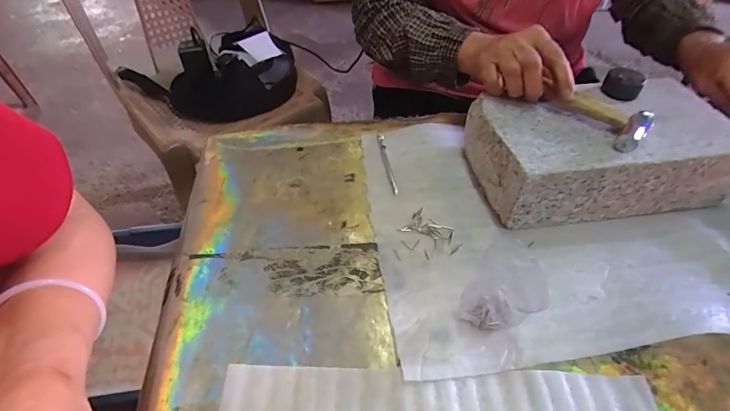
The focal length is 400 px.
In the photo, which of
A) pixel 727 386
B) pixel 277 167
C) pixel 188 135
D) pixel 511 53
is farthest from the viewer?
pixel 188 135

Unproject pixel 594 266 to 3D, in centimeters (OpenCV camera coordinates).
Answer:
(21.9, 5.8, 37.6)

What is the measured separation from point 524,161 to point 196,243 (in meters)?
0.324

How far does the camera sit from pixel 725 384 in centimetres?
30.6

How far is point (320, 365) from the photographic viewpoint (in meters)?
0.313

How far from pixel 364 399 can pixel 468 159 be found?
296mm

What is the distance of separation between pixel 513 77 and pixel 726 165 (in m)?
0.219

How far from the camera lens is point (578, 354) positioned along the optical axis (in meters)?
0.313

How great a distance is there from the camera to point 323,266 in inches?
14.82

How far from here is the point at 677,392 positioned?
11.86 inches

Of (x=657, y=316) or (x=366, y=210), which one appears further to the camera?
(x=366, y=210)

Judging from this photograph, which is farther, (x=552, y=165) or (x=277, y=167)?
(x=277, y=167)

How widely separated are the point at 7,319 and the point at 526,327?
361 mm

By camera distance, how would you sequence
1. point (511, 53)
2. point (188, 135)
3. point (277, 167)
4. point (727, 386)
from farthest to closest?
1. point (188, 135)
2. point (277, 167)
3. point (511, 53)
4. point (727, 386)

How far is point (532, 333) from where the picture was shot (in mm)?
327

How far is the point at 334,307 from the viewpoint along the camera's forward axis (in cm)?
34.8

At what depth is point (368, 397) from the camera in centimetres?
29.5

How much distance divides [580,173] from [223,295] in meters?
0.339

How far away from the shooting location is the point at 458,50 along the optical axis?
490mm

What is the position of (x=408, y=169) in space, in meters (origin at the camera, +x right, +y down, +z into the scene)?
(0.052, -0.043, 0.470)

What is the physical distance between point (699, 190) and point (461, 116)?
10.40 inches

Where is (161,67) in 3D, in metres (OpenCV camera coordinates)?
(-0.484, -0.329, 0.941)

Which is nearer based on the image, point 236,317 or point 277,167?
point 236,317
